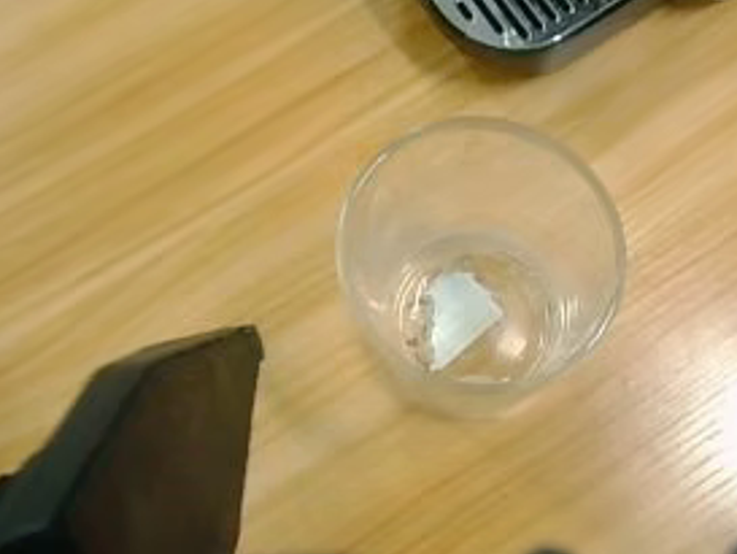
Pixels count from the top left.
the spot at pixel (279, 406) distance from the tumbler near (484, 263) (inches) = 3.4
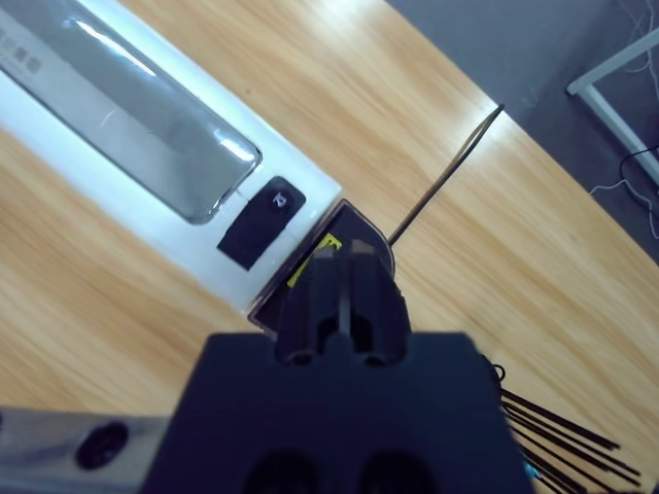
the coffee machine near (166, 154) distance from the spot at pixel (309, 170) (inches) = 2.7
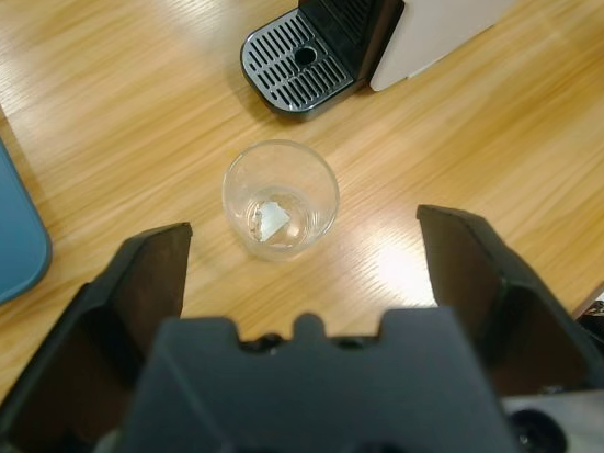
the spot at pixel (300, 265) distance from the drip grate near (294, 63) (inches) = 6.8
